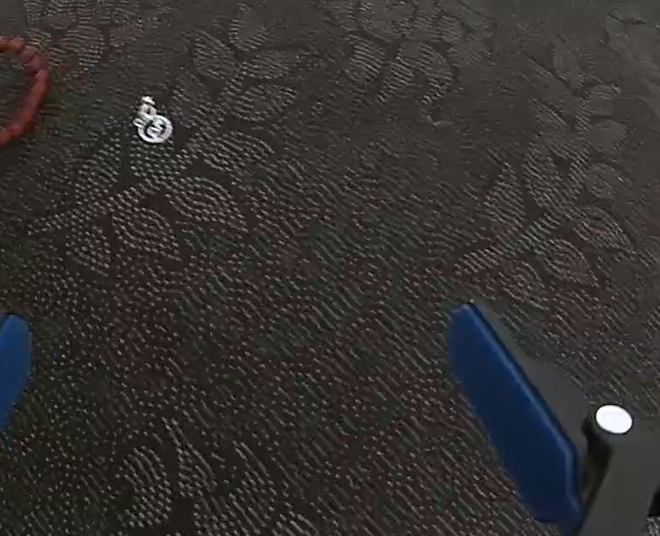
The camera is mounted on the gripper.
Prompt: please estimate depth for the small silver trinket
Answer in inches. Format: JSON
Response: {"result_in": 7.9}

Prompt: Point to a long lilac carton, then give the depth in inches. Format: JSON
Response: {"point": null, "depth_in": null}

Prompt: How far is pixel (632, 403) from pixel (519, 266) (inches)? Format: JSON
Response: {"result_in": 2.9}

Prompt: Where in the image do you see a dark patterned cloth, and how far from the camera (in inches)? Format: JSON
Response: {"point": [326, 205], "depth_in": 7.7}

